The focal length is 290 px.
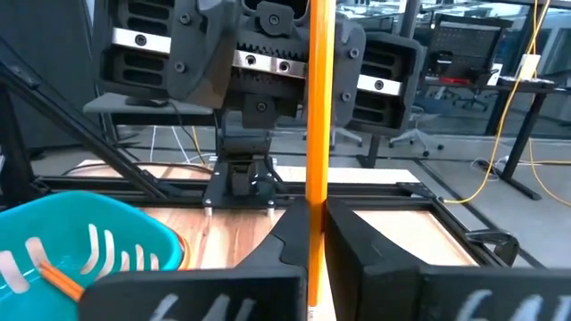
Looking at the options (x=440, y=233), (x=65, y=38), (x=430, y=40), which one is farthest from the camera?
(x=65, y=38)

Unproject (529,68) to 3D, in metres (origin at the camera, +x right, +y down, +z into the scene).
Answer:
(1.761, -0.682, 2.097)

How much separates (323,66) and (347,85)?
2.09 inches

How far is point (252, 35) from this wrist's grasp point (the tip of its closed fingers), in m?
0.09

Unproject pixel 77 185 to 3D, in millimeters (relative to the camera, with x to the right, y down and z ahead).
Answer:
(-384, 45, 516)

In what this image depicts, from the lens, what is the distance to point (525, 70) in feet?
6.86

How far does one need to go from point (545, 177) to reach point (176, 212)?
3.43m

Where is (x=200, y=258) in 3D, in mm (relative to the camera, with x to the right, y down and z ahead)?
(-124, 134, 397)

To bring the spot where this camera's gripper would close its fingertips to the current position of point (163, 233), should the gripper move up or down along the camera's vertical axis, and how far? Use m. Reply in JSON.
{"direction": "down", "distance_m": 0.057}

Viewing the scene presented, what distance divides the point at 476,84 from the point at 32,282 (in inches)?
90.92

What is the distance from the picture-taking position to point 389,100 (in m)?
0.16

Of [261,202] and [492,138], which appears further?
[492,138]

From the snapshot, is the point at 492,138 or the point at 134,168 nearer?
the point at 134,168

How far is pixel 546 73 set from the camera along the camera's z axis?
7.528 feet

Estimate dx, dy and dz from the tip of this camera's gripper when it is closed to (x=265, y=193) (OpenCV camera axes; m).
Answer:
(-0.054, 0.040, 0.406)

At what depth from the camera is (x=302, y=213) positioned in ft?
0.29

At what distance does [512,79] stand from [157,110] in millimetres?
2341

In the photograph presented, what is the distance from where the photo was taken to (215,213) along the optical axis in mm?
494

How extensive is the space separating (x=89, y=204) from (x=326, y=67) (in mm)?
353

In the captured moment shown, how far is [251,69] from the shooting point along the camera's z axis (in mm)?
150

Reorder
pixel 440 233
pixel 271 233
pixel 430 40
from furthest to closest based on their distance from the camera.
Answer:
1. pixel 430 40
2. pixel 440 233
3. pixel 271 233

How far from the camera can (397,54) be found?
15.2 centimetres

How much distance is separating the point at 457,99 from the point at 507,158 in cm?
81.4

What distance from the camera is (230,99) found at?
0.16m

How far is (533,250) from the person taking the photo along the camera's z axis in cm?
175.7

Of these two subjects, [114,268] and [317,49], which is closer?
[317,49]

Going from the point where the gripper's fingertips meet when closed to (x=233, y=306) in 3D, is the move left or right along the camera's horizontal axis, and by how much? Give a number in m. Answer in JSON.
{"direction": "left", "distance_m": 0.017}
